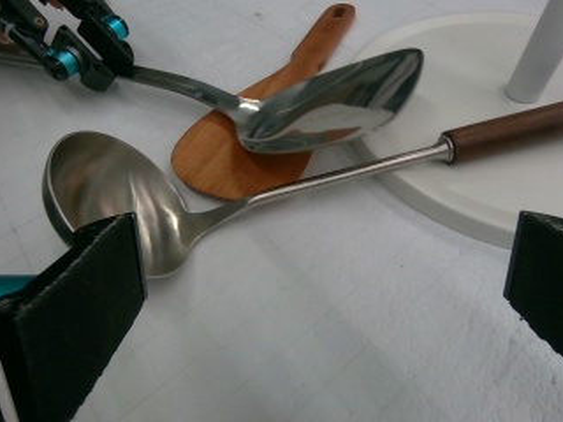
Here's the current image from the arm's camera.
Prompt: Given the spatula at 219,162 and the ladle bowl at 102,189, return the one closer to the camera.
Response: The ladle bowl, by the look of it.

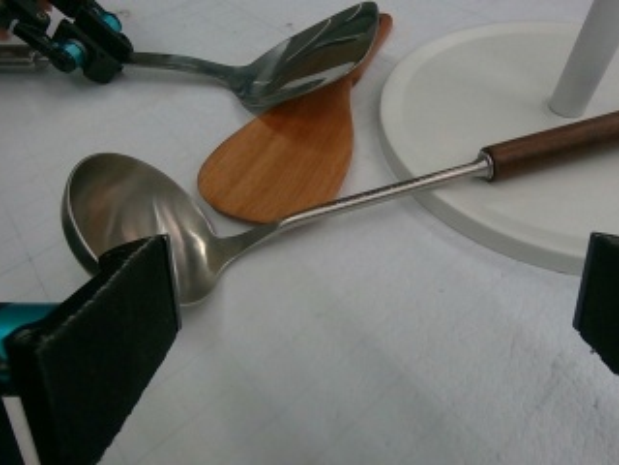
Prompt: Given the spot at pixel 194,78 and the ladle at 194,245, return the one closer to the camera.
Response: The ladle at 194,245, by the look of it.

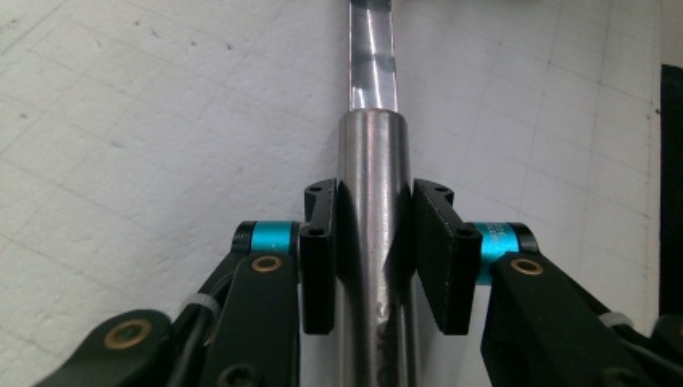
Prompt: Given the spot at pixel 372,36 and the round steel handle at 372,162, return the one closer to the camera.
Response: The round steel handle at 372,162, by the look of it.

